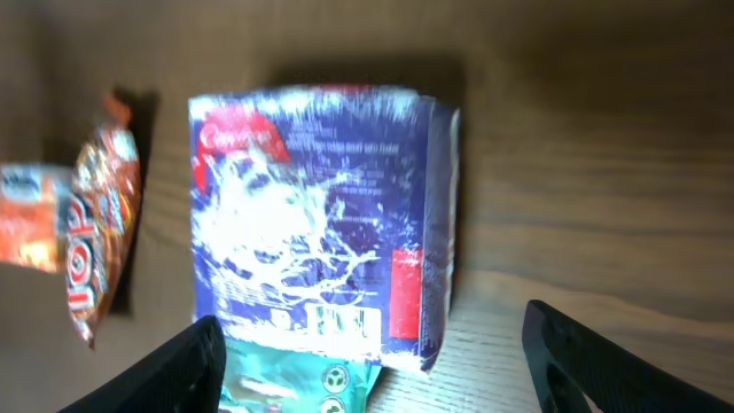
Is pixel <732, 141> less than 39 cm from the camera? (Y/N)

Y

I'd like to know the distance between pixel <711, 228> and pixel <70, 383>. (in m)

approx. 0.450 m

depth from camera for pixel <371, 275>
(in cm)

approx. 15.8 cm

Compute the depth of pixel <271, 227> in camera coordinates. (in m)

approx. 0.164 m

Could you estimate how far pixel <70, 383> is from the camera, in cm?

approx. 31.0 cm

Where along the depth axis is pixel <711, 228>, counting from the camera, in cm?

approx. 16.5 cm

